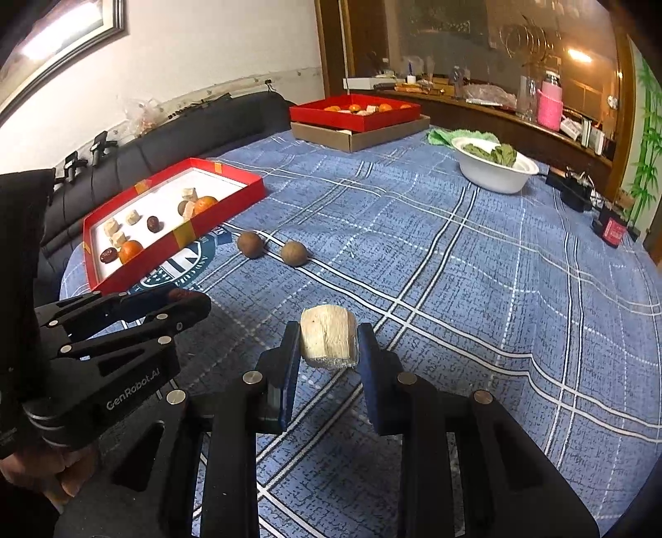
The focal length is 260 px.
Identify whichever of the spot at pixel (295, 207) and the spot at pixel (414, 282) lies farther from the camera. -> the spot at pixel (295, 207)
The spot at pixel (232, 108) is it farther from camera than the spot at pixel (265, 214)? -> yes
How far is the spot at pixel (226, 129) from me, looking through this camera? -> 109.2 centimetres
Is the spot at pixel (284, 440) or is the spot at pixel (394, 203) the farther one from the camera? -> the spot at pixel (394, 203)
